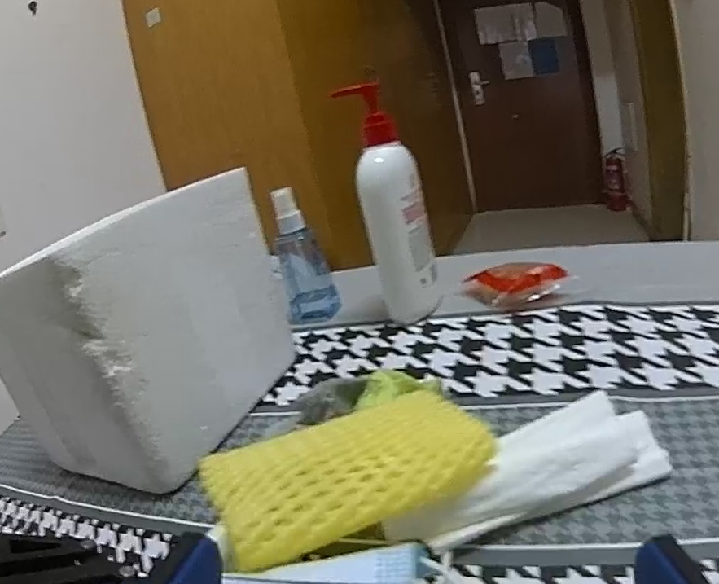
| the white pump bottle near (396, 221) distance from lens (m) | 0.383 |
| shallower of the white cloth near (555, 476) and the white foam block near (132, 327) | white cloth |
| range to the small blue spray bottle near (300, 270) (m) | 0.466 |
| the red packet near (515, 283) depth (from camera) (m) | 0.380 |
